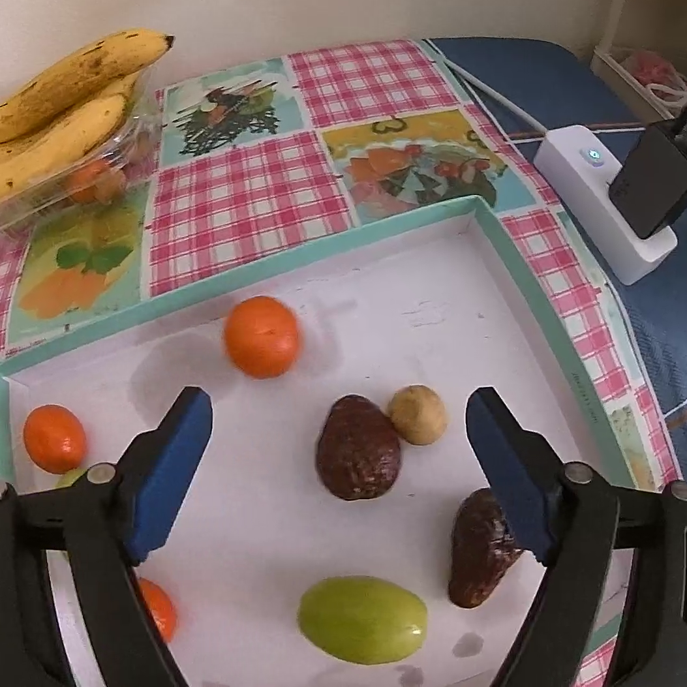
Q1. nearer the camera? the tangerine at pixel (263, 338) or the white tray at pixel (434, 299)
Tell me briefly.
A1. Closer: the tangerine

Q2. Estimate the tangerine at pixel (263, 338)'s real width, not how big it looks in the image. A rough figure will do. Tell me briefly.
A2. The tangerine at pixel (263, 338): about 0.03 metres.

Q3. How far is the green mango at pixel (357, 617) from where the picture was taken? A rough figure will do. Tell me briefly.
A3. Looks like 0.11 metres.

